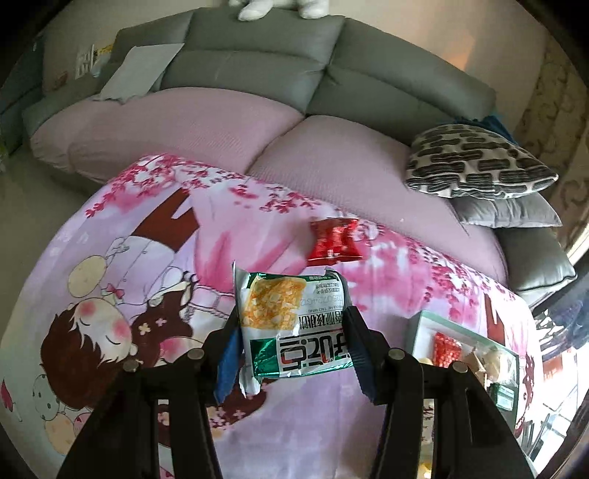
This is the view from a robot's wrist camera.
[request] From the viewpoint of this shot, is the spot at (452, 353) under 17 centimeters away?
A: Yes
B: No
[reply] B: No
[request] From this vantage point, how far off is the spot at (409, 247)?
A: 201 centimeters
B: 113 centimeters
C: 35 centimeters
D: 63 centimeters
[reply] C: 35 centimeters
[request] Is the spot at (273, 312) more distant from the camera than 20 centimeters?
A: No
B: Yes
[reply] A: No
